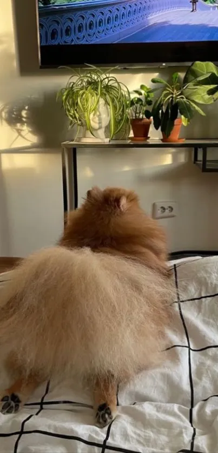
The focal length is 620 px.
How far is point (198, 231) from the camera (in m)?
3.170
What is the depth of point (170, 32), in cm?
289.9
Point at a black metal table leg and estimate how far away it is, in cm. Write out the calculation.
Pixel: (70, 180)
Edge pixels: (65, 223), (70, 148)
Apparent span = sqrt((70 - 65)^2 + (223 - 148)^2) = 75 px
Real span: about 37.4 cm
Distance = focal length * real span / apparent span = 620 * 37.4 / 75 = 309.2 cm
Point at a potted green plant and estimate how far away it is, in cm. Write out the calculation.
Pixel: (96, 104)
Edge pixels: (73, 69), (114, 134)
Apparent span = sqrt((114 - 73)^2 + (134 - 69)^2) = 77 px
Real span: about 35.5 cm
Distance = focal length * real span / apparent span = 620 * 35.5 / 77 = 285.8 cm
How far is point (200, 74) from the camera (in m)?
2.850
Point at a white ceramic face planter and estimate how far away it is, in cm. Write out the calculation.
Pixel: (97, 124)
Edge pixels: (90, 142), (105, 103)
Apparent span = sqrt((105 - 90)^2 + (142 - 103)^2) = 42 px
Real span: about 19.3 cm
Distance = focal length * real span / apparent span = 620 * 19.3 / 42 = 284.9 cm
